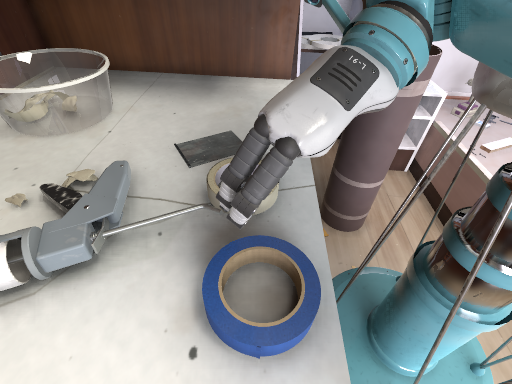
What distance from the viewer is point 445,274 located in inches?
18.28

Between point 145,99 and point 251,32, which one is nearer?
point 145,99

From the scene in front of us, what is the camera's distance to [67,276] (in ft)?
0.925

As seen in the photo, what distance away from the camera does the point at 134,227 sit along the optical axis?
11.79 inches

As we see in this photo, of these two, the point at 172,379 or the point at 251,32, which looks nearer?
the point at 172,379

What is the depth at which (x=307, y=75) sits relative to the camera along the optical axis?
18.7 centimetres

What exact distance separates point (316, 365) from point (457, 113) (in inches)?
69.48

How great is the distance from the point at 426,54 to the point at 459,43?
0.035 m

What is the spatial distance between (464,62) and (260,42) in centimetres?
157.3

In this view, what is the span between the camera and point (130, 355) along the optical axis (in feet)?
0.758

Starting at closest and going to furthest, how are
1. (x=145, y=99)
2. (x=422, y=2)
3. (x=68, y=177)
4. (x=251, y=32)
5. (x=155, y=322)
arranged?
(x=422, y=2)
(x=155, y=322)
(x=68, y=177)
(x=145, y=99)
(x=251, y=32)

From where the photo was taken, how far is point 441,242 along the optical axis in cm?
47.8

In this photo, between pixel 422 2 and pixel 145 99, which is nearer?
pixel 422 2

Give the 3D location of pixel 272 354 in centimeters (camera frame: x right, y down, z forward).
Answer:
(1.4, 13.9, 23.3)

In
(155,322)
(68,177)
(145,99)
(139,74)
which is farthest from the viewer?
(139,74)

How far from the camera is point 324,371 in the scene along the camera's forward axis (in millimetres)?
228

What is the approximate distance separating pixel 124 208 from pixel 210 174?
0.394ft

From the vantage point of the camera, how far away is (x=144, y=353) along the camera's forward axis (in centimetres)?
23.3

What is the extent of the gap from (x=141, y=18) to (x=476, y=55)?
0.693 m

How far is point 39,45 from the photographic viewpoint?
0.668m

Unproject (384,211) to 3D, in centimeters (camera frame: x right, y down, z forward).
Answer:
(68.2, 10.4, 144.3)

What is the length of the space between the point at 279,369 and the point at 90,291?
19.6 cm

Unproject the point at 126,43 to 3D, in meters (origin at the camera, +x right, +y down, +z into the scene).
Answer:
(-0.323, -0.370, 0.678)
